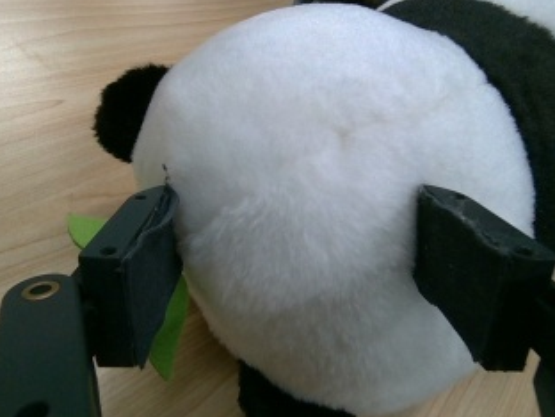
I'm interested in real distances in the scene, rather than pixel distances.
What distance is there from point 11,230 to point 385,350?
0.140 m

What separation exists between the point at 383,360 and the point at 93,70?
20.9 cm

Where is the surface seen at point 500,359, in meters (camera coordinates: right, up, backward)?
(0.041, -0.028, -0.074)

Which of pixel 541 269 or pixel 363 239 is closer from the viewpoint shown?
pixel 541 269

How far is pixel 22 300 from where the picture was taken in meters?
0.063

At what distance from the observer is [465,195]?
0.301ft

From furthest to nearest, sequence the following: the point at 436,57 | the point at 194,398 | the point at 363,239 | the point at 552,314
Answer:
the point at 194,398 > the point at 436,57 > the point at 363,239 > the point at 552,314

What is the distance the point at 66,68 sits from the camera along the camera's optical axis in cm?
20.5

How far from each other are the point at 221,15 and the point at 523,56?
0.794ft

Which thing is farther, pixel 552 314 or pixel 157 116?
pixel 157 116

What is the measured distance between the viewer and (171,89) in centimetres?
10.2

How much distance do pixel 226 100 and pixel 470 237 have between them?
6.3 centimetres

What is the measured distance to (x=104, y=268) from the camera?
6.8cm

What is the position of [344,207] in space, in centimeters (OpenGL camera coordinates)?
(1.6, 0.0, -9.2)

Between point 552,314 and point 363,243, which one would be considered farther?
point 363,243

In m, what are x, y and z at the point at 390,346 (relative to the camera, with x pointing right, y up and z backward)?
(0.028, -0.035, -0.099)

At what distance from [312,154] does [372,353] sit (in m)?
0.052

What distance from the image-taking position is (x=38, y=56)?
203 mm

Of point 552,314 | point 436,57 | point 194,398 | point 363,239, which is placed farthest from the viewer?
point 194,398

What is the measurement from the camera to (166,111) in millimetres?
101

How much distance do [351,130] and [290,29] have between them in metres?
0.032

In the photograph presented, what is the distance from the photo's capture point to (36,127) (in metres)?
0.175

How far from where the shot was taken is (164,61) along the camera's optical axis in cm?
24.1
